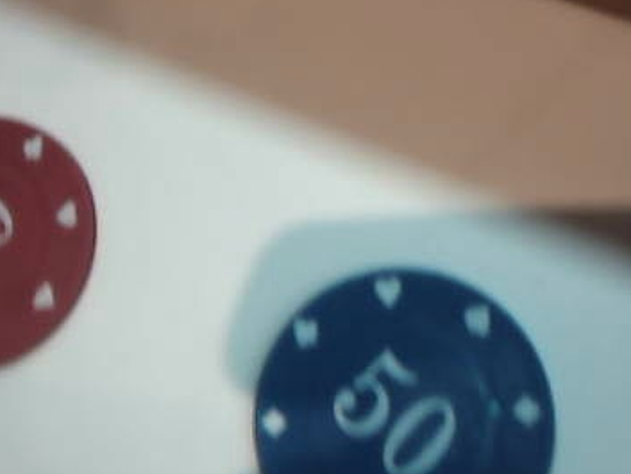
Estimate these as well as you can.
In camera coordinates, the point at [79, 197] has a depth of five inches.
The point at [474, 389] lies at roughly four inches from the camera.
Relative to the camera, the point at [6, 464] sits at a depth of five inches.
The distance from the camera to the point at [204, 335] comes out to four inches.
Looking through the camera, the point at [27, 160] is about five inches away.
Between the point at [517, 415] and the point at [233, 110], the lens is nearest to the point at [517, 415].
